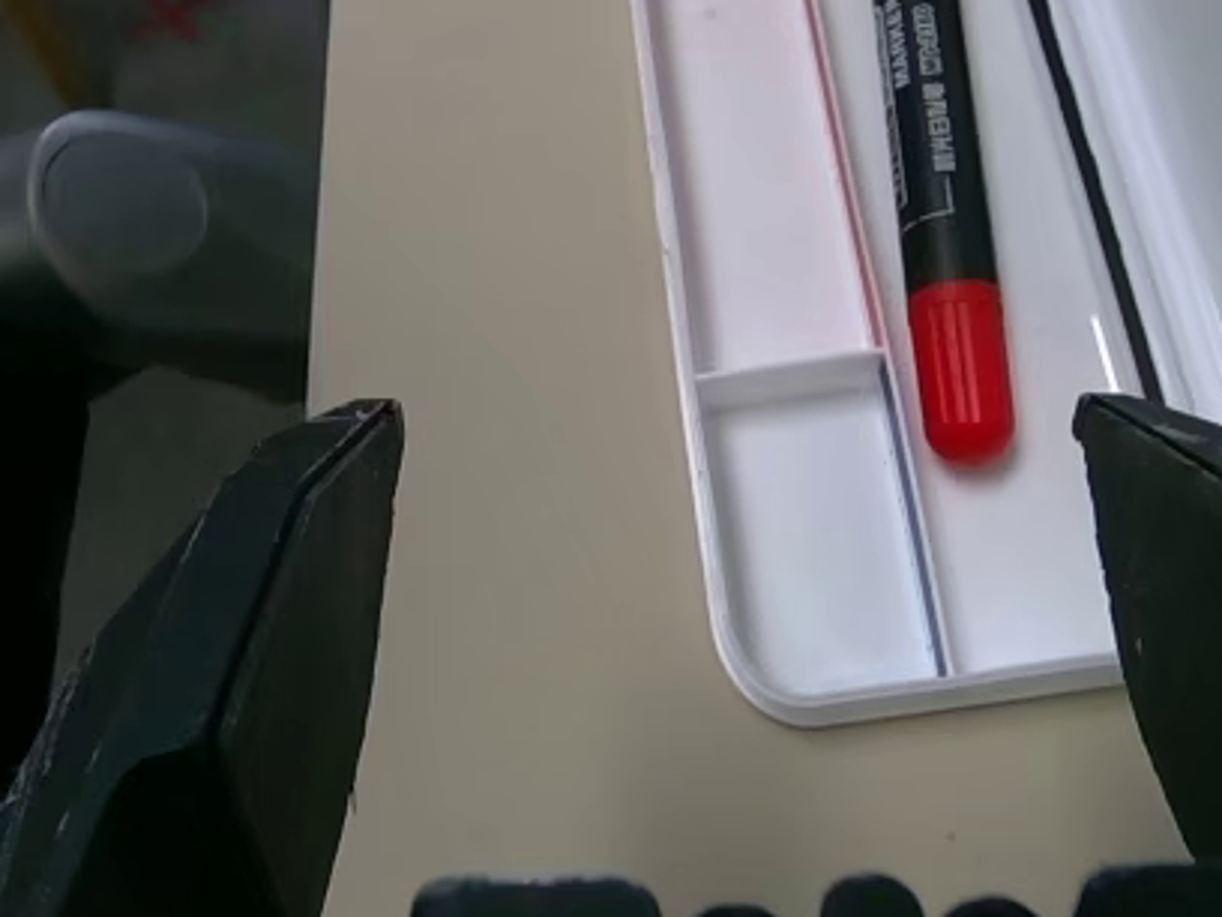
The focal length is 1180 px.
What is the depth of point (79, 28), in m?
1.353
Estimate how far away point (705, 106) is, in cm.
25.8
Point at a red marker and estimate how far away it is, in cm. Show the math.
Pixel: (962, 373)
Endpoints: (896, 189), (979, 179)
Size in the image = sqrt((979 - 896)^2 + (189 - 179)^2) = 84 px
Actual size ≈ 1.6 cm
Depth = focal length * actual size / size in the image = 1180 * 1.6 / 84 = 22.5 cm
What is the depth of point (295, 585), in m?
0.090
